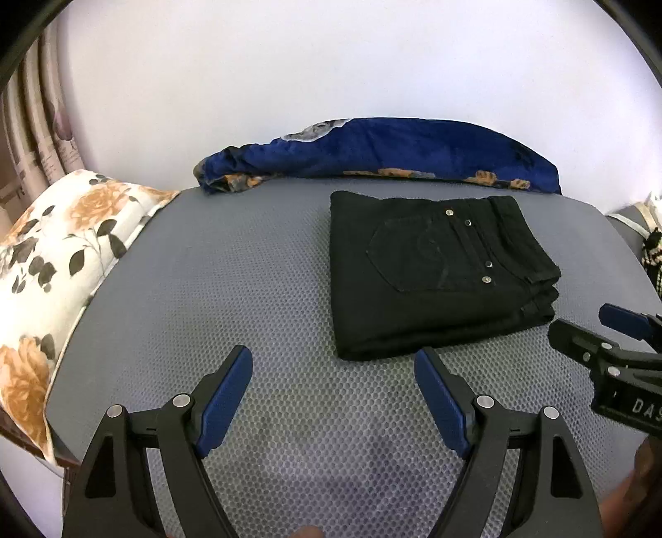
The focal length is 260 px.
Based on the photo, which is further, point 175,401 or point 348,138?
point 348,138

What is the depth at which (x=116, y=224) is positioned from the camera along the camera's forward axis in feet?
1.20

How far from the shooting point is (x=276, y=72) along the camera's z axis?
15.80 inches

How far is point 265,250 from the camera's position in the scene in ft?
1.10

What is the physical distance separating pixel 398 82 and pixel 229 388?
1.879 ft

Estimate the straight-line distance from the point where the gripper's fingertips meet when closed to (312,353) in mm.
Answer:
103

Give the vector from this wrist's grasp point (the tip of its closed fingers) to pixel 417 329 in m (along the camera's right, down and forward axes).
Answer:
(0.075, 0.008, 0.077)

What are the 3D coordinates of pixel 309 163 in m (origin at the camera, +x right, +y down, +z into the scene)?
(-0.039, -0.215, 0.441)

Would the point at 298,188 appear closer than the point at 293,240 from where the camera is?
No

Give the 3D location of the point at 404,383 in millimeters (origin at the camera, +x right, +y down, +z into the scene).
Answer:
(63, 88, 198)

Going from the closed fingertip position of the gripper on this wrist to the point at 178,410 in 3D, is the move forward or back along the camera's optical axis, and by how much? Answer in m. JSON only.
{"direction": "back", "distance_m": 0.066}

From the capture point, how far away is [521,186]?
41.2 centimetres

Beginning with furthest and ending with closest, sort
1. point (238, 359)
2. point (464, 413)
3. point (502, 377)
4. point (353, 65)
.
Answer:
point (353, 65) > point (502, 377) > point (238, 359) > point (464, 413)

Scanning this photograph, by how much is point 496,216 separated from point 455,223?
6.2 centimetres

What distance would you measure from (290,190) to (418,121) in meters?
0.28

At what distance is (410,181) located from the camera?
17.53 inches

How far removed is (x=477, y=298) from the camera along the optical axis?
0.704 ft

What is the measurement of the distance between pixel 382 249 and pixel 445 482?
9.32 inches

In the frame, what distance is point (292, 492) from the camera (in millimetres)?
140

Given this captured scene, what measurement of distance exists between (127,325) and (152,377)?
4.16 inches

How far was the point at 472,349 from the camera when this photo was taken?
211 mm

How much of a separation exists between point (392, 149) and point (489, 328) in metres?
0.34

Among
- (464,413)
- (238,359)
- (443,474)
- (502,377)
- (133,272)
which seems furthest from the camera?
(133,272)

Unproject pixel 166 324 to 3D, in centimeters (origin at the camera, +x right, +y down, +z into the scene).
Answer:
(-19.9, 5.4, 25.9)

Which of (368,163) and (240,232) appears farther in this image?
(368,163)

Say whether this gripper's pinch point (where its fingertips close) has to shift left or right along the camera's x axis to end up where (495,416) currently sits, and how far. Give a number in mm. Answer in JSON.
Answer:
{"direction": "right", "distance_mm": 53}

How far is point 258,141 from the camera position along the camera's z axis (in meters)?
0.51
